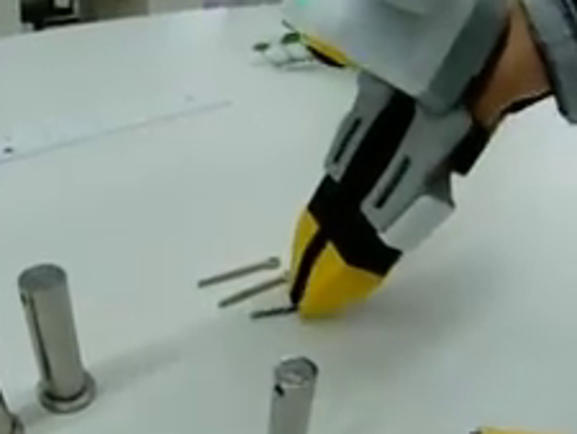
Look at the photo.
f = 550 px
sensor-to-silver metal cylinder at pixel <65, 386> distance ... 22 cm
